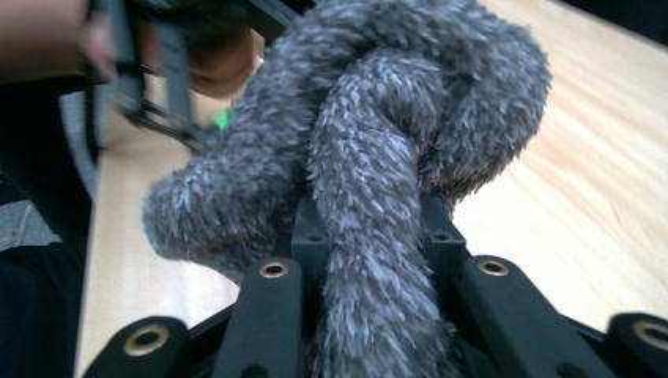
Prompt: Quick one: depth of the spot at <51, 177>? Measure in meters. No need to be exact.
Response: about 0.40 m

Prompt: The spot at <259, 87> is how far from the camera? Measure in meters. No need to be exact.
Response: about 0.09 m

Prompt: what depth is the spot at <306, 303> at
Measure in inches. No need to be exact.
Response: about 3 in

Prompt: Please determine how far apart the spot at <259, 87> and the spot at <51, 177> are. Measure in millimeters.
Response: about 443 mm

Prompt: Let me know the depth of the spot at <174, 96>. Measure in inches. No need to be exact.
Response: about 6 in

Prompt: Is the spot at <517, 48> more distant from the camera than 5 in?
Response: nope

